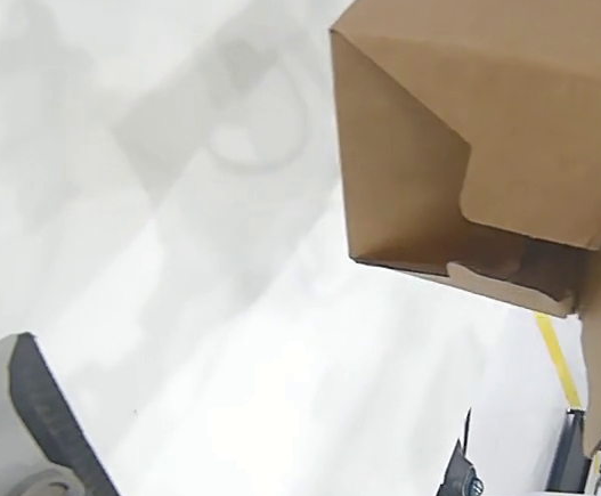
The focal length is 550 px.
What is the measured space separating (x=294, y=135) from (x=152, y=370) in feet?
0.503

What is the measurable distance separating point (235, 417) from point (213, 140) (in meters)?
0.138

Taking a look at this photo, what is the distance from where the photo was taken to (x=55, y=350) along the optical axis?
215mm

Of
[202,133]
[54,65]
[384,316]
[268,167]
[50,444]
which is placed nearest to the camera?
[50,444]

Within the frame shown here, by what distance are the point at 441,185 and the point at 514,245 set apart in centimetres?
3.5

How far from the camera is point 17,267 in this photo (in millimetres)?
209

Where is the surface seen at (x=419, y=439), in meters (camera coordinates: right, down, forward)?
(0.095, 0.154, 0.420)

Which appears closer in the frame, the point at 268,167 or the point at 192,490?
the point at 192,490

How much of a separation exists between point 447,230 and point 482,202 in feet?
0.077

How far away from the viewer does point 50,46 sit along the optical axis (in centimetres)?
22.6

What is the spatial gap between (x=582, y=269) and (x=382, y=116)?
7.5 centimetres

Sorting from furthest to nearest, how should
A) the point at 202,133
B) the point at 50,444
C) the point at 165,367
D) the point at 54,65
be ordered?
1. the point at 202,133
2. the point at 165,367
3. the point at 54,65
4. the point at 50,444

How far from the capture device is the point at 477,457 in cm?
172.5

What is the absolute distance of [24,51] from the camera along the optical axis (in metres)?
0.219

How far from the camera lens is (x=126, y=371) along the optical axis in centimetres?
23.6

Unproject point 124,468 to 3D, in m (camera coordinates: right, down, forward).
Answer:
(-0.076, 0.094, 0.230)

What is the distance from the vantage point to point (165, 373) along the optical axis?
0.821ft

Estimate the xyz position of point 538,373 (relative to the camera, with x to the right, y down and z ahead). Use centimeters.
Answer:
(97.4, 49.9, 210.2)

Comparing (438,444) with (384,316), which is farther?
(438,444)

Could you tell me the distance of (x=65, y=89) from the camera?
229 mm

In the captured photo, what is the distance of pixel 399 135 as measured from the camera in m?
0.150

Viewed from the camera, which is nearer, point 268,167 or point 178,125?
point 178,125

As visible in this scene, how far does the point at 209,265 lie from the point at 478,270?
14.4cm
